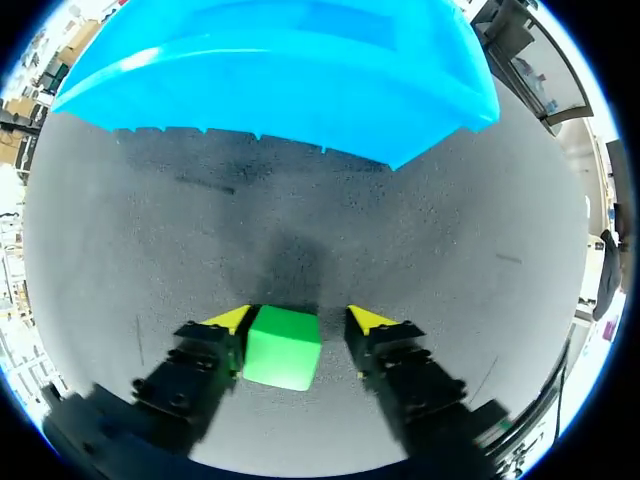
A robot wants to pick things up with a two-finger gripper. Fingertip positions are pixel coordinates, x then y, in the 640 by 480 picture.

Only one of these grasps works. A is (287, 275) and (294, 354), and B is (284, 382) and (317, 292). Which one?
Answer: B

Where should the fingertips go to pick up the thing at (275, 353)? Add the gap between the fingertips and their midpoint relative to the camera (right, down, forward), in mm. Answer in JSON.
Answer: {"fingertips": [[237, 326], [335, 349]], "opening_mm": 52, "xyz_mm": [-11, 54, 97]}

